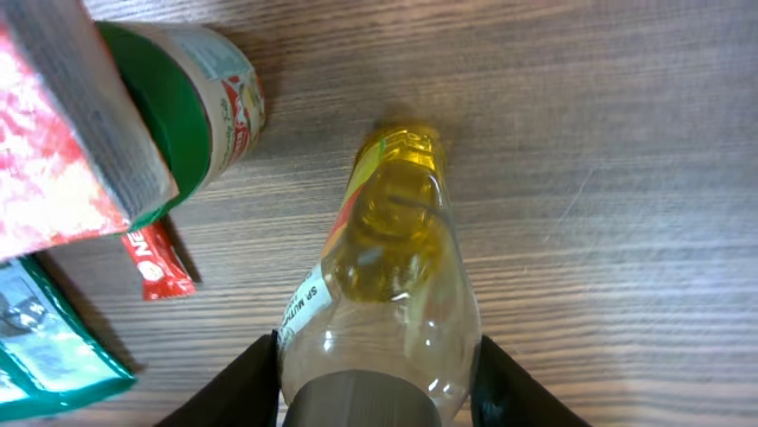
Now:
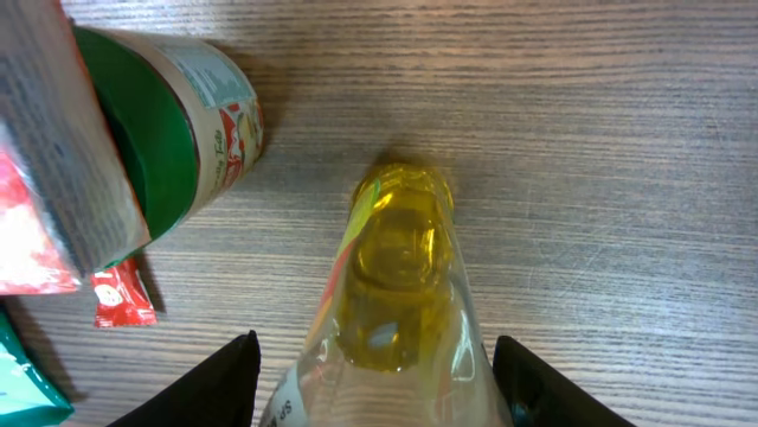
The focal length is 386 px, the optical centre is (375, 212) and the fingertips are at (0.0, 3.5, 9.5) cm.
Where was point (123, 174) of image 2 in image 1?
[149, 136]
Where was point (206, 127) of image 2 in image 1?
[212, 96]
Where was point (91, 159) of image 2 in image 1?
[123, 123]
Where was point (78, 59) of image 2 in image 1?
[102, 43]
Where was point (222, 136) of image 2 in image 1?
[227, 104]
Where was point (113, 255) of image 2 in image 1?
[151, 203]
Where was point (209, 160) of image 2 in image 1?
[218, 126]
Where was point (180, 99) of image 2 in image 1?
[186, 73]
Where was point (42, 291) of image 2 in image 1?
[101, 231]
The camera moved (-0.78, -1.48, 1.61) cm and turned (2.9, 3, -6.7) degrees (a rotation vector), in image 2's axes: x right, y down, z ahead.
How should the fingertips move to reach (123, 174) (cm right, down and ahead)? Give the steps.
Same point in image 1: (149, 136)
Lens distortion: small
Without the rotation = (149, 136) rotated by (-2.9, -3, 6.7) degrees = (133, 126)
Shift in y = 126 - 174 = -48 px
Pixels from centre = 126 - 212 = -86 px
Depth = (focal length × move down - pixels from centre × move ahead) / shift = (386 × (-1.48) - (-86) × 1.61) / (-48) = (-571.28 - (-138.46)) / (-48) = -432.82 / (-48) = 9.0 cm
Right of the camera = (x - centre x) × depth / focal length = (123 - 375) × 9.0 / 386 = -5.9 cm
Down from the camera = (y - centre y) × depth / focal length = (174 - 212) × 9.0 / 386 = -0.9 cm
From the fingertips = (right, down, depth) - fingertips = (-5.9, -0.9, 9.0) - (0.0, 3.5, 9.5) = (-5.9, -4.4, -0.5) cm
Between the fingers? no
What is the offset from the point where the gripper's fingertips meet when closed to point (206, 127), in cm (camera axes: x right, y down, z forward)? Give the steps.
Same point in image 1: (212, 96)
Lens distortion: small
Without the rotation = (212, 96) rotated by (-2.9, -3, 6.7) degrees = (204, 95)
Shift in y = 95 - 127 = -32 px
Pixels from centre = 95 - 212 = -117 px
Depth = (focal length × move down - pixels from centre × move ahead) / shift = (386 × (-1.48) - (-117) × 1.61) / (-32) = (-571.28 - (-188.37)) / (-32) = -382.91 / (-32) = 12.0 cm
Right of the camera = (x - centre x) × depth / focal length = (206 - 375) × 12.0 / 386 = -5.3 cm
Down from the camera = (y - centre y) × depth / focal length = (127 - 212) × 12.0 / 386 = -2.6 cm
From the fingertips = (right, down, depth) - fingertips = (-5.3, -2.6, 12.0) - (0.0, 3.5, 9.5) = (-5.3, -6.1, 2.5) cm
Between the fingers? no
